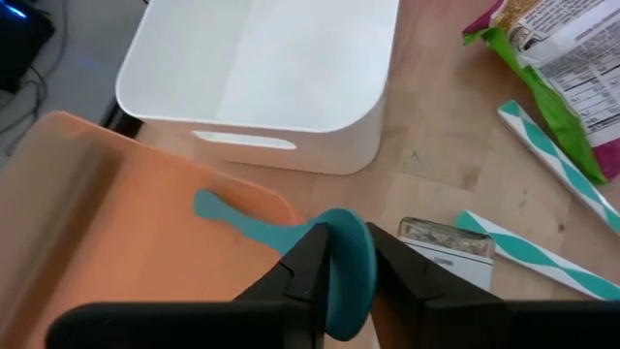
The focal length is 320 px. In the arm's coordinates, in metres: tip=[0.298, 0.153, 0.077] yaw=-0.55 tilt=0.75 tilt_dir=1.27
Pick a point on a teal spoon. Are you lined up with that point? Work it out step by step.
Teal spoon: at (352, 246)
Where the gripper would land if lowered vertically: (341, 232)
Error right in the picture ≈ 0.005 m
Error up in the picture ≈ -0.008 m
Picture right, in the arm's axes = (cos(yaw), sin(yaw)) = (cos(-0.55), sin(-0.55)) = (0.853, -0.523)
Picture up, in the arm's axes = (-sin(yaw), cos(yaw)) = (0.523, 0.853)
Move = error right × picture right + error up × picture up = 0.005 × (0.853, -0.523) + (-0.008) × (0.523, 0.853) = (0.000, -0.009) m
New position = tip + move = (0.298, 0.153) + (0.000, -0.009) = (0.298, 0.144) m
Distance to move = √(0.000² + (-0.009)²) = 0.009 m
Lined up (within 0.02 m)? 0.009 < 0.02, so yes
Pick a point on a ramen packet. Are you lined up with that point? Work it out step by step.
Ramen packet: at (554, 37)
Where the gripper would land if lowered vertically: (341, 232)
Error right in the picture ≈ 0.104 m
Error up in the picture ≈ 0.098 m
Picture right, in the arm's axes = (cos(yaw), sin(yaw)) = (cos(-0.55), sin(-0.55)) = (0.853, -0.523)
Picture up, in the arm's axes = (-sin(yaw), cos(yaw)) = (0.523, 0.853)
Move = error right × picture right + error up × picture up = 0.104 × (0.853, -0.523) + 0.098 × (0.523, 0.853) = (0.140, 0.029) m
New position = tip + move = (0.298, 0.153) + (0.140, 0.029) = (0.438, 0.182) m
Distance to move = √(0.140² + 0.029²) = 0.143 m
Lined up (within 0.02 m)? 0.143 ≥ 0.02, so no
